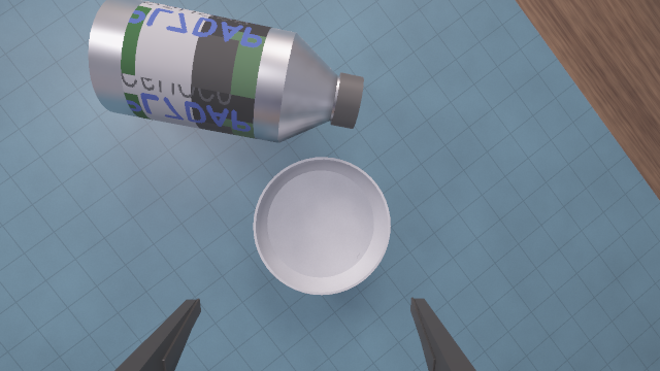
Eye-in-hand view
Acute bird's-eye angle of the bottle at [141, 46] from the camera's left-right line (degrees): 10
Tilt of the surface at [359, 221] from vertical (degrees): 90
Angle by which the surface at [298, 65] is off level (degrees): 36
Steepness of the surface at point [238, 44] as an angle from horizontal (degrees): 17
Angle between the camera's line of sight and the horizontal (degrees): 85
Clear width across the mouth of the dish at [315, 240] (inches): 3
